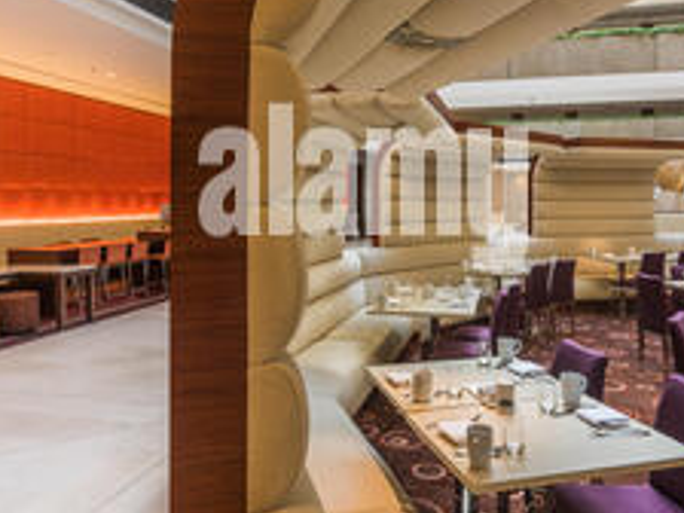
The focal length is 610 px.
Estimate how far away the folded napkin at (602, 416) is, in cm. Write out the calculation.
Edges: (578, 417), (628, 417)
True size ≈ 19.4 cm
Size in pixels = 628 - 578 = 50 px
Depth = focal length × true size / size in pixels = 610 × 19.4 / 50 = 236.7 cm
